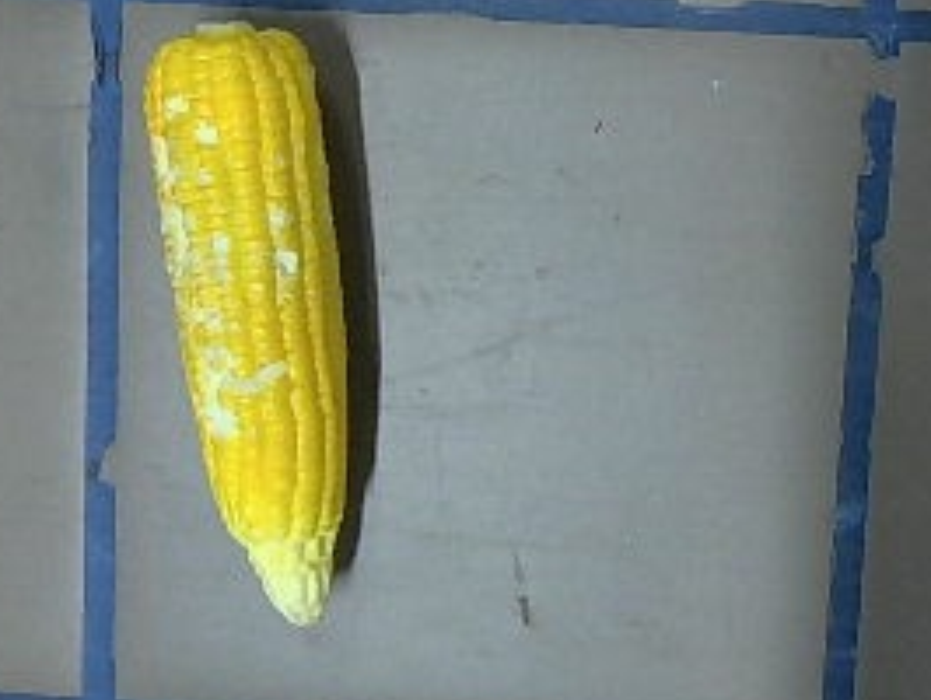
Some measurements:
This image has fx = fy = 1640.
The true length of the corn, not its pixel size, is 18.1 cm.
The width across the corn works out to 4.5 cm.
